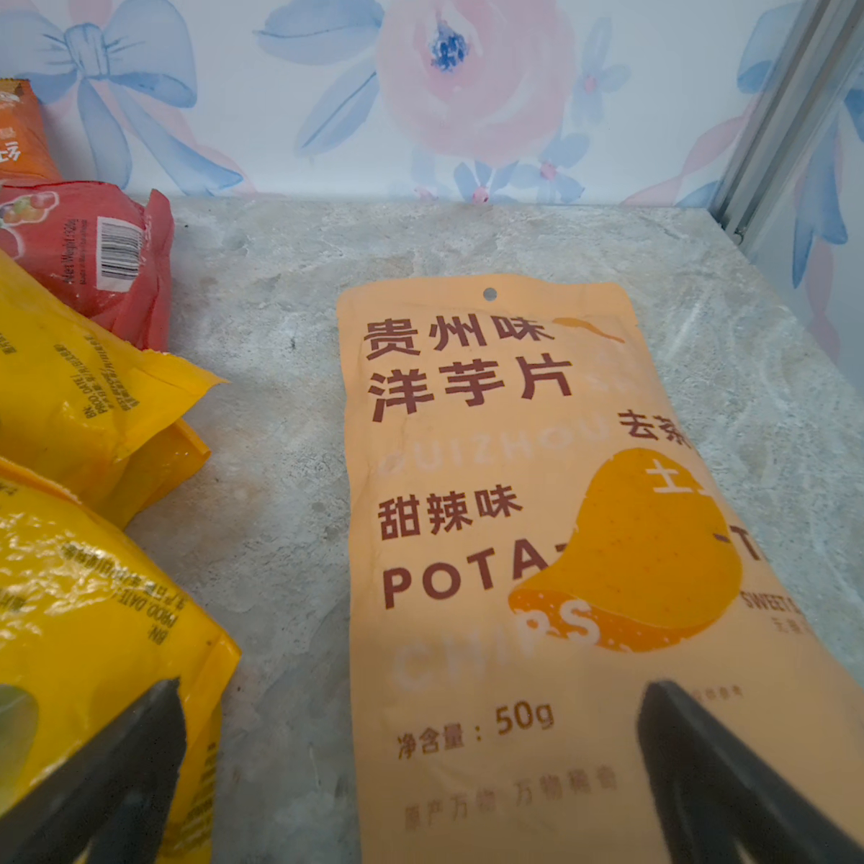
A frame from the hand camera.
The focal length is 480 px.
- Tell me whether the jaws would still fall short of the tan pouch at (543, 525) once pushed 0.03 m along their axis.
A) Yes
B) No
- A
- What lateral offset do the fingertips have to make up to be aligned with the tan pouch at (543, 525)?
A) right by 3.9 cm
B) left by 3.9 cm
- A
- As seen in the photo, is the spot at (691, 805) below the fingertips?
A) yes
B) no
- A
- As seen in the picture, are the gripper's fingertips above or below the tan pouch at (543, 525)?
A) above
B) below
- B
